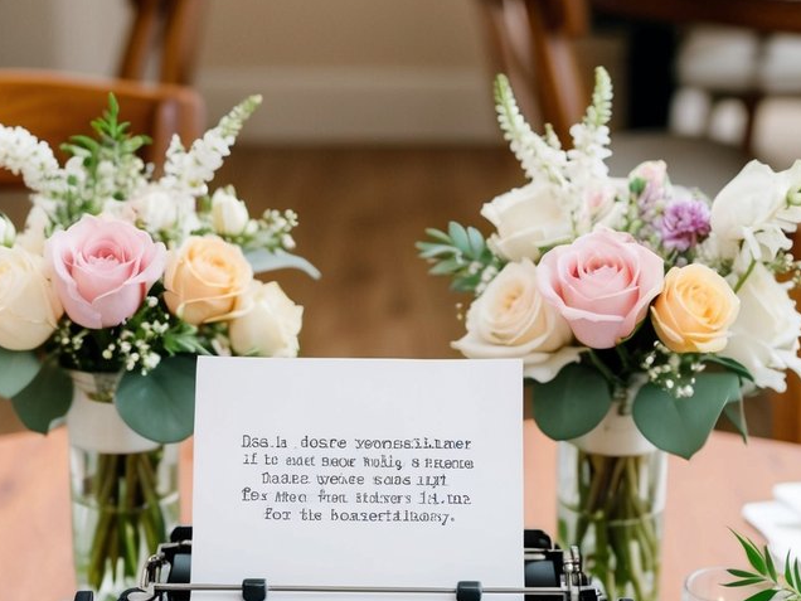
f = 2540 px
[INFO] distance the clear glass vase at (x=616, y=515) to the floral arrangement at (x=107, y=309): 0.39 m.
[INFO] depth of the floral arrangement at (x=107, y=309): 1.68 m.
